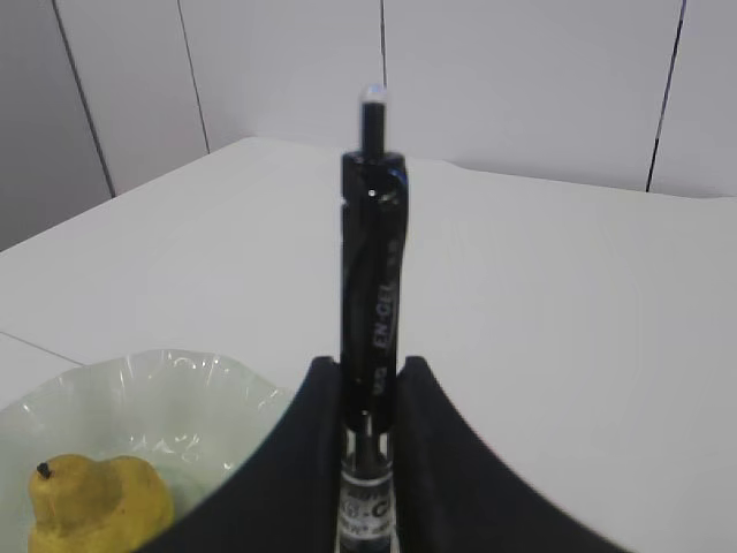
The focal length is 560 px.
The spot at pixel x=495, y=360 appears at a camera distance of 489 mm.
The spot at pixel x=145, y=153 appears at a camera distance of 1319 mm.
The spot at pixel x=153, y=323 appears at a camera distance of 566 mm.
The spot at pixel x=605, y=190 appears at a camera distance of 788 mm.
